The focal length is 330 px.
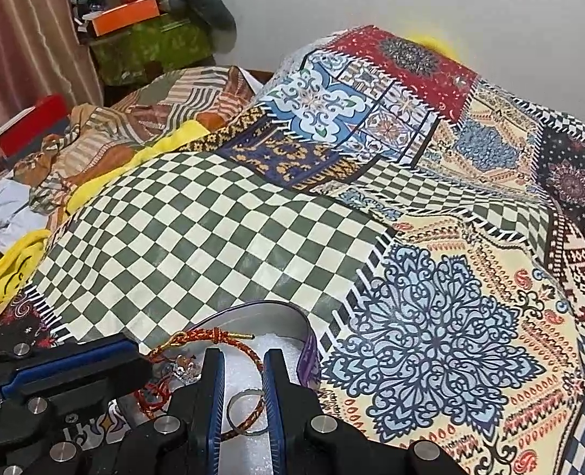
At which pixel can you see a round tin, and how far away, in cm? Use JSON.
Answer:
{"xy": [268, 306], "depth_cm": 16.9}

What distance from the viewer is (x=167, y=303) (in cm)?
20.2

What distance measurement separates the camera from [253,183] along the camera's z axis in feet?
0.874

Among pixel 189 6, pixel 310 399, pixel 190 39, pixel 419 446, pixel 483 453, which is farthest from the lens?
pixel 190 39

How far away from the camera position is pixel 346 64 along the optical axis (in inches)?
17.67

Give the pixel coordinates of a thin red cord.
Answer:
(153, 397)

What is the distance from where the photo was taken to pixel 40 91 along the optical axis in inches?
47.88

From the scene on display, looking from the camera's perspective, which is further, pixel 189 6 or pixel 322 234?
pixel 189 6

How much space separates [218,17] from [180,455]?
166.7cm

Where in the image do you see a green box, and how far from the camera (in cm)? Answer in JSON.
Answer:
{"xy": [151, 46], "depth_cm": 118.5}

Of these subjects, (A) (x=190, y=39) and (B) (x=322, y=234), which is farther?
(A) (x=190, y=39)

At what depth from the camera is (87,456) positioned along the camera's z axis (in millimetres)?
56

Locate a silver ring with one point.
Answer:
(242, 409)

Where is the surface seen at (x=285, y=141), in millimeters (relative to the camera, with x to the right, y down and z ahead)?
(-6, -109, 371)

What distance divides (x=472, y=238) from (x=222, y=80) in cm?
84.8

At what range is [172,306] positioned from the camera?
0.660 feet

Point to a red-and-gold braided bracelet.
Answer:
(216,336)

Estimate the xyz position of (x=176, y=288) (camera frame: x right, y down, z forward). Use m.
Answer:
(-0.076, 0.033, 0.209)

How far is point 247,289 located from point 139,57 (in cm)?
140.7

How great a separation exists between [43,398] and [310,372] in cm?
10.8

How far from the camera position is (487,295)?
201mm

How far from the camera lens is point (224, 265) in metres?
0.219
